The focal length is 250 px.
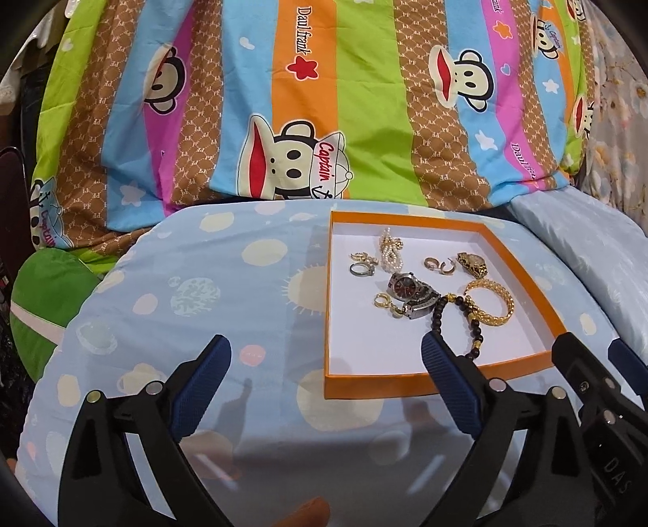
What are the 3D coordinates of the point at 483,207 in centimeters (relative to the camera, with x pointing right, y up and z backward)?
(30.9, 10.7, -40.3)

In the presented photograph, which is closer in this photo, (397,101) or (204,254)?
(204,254)

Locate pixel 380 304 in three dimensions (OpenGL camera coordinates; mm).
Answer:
(48, -35, -205)

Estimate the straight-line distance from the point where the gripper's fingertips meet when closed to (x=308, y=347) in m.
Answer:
0.051

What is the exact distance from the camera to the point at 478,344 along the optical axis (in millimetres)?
161

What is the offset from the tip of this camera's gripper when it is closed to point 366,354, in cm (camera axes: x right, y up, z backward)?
(3.1, -3.0, -3.7)

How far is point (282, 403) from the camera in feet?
0.447

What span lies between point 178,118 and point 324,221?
450mm

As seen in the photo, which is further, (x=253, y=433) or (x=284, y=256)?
(x=284, y=256)

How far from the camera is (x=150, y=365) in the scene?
14.7 centimetres

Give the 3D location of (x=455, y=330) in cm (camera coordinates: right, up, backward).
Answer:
(11.0, -5.6, -18.2)

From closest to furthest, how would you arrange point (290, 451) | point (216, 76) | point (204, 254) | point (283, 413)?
point (290, 451) < point (283, 413) < point (204, 254) < point (216, 76)

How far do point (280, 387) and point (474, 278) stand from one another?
22.3 centimetres

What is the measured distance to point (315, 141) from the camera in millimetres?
436

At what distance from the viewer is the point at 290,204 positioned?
368 millimetres

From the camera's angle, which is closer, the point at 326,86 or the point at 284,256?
the point at 284,256

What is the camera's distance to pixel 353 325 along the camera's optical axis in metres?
0.190

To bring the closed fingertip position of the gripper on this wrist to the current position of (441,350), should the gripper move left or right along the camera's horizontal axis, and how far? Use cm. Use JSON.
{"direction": "right", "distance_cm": 4.8}

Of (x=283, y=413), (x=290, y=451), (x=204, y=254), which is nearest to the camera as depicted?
(x=290, y=451)

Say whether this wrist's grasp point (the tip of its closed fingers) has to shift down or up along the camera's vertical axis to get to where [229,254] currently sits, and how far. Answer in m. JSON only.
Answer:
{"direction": "up", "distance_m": 0.044}

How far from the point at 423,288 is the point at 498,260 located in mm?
133

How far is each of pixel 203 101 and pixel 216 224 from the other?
1.155 feet

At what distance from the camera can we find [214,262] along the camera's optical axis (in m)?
0.251

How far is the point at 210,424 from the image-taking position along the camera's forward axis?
119 mm

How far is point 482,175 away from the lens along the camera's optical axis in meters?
0.401

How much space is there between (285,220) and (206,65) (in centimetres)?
45.6

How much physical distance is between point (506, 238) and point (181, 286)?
446 millimetres
